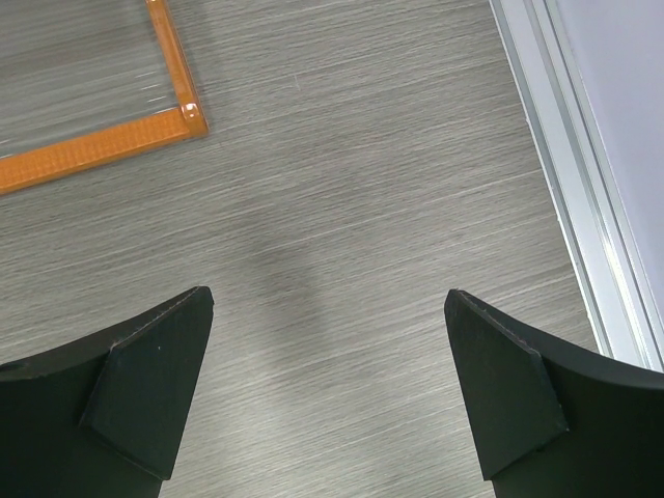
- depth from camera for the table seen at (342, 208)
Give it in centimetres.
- 30.9cm
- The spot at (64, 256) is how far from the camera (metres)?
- 0.286m
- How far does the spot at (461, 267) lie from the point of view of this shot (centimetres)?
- 31.5cm
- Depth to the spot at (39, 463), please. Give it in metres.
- 0.066m
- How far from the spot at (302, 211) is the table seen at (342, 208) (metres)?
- 0.031m
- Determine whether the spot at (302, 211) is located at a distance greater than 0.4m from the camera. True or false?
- false
